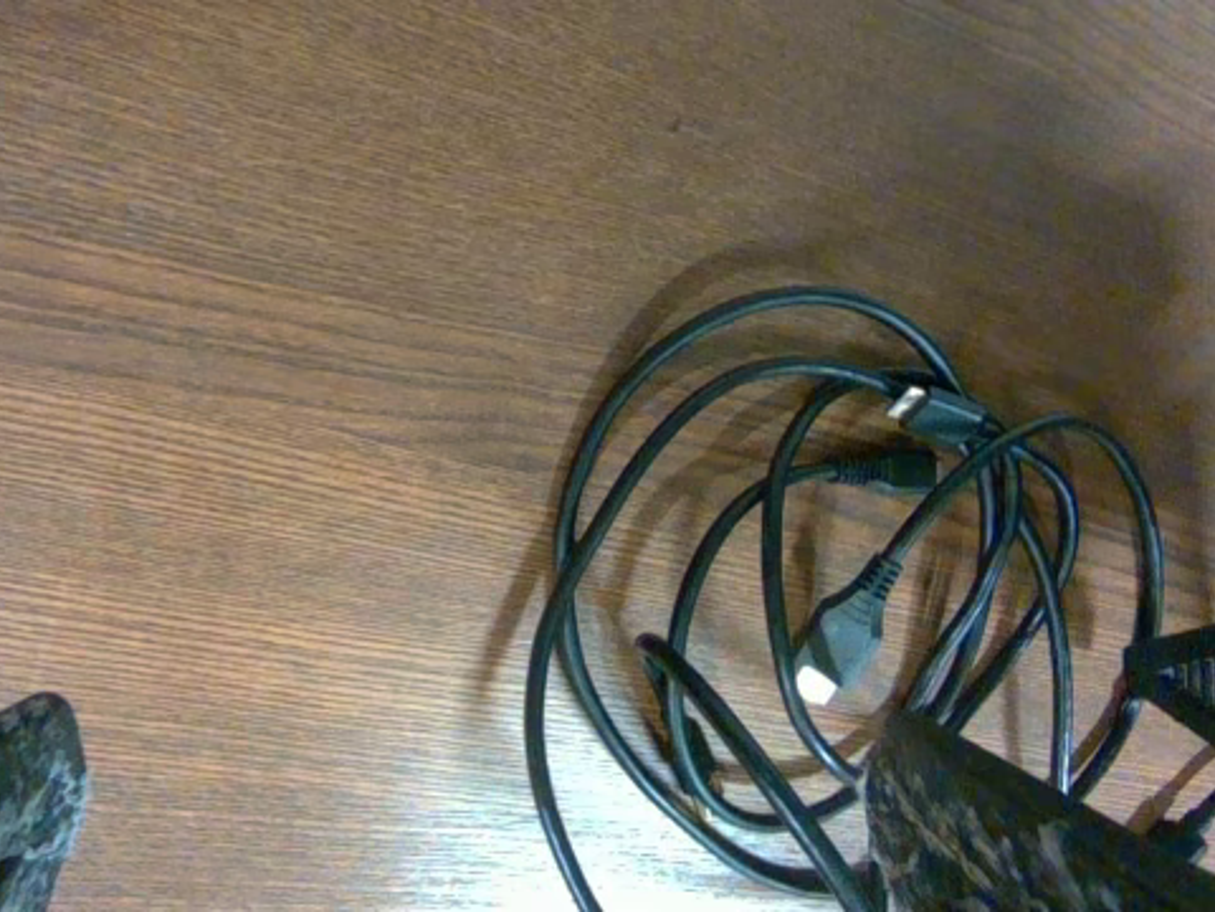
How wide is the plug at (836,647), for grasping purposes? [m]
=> 0.023 m
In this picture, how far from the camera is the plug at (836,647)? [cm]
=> 26.3 cm
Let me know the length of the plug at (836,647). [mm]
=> 53 mm
